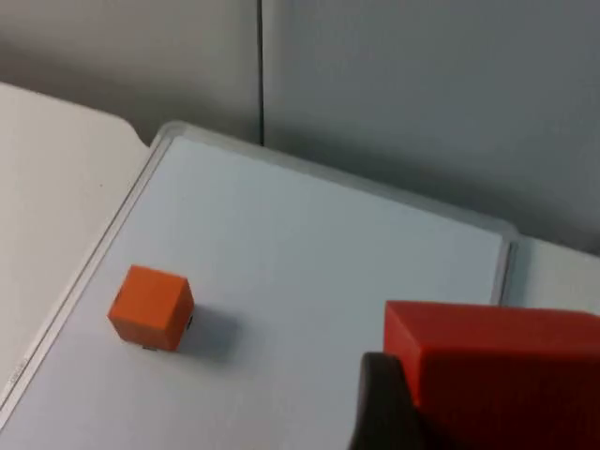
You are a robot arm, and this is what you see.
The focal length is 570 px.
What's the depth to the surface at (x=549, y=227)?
61.5 cm

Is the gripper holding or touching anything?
It looks like a dark finger is up against a red block, though it isn't clear whether the block is being held.

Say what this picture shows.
It shows an orange cube on a pale, rimmed board, with a red block close to the camera and grey panels behind.

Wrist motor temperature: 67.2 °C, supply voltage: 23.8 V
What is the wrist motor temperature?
67.2 °C

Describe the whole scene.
A small orange cube sits on a pale board with a grey rim, which lies on a light surface in front of grey panels. A red block fills the lower right corner, with a dark, blurry part right beside it.

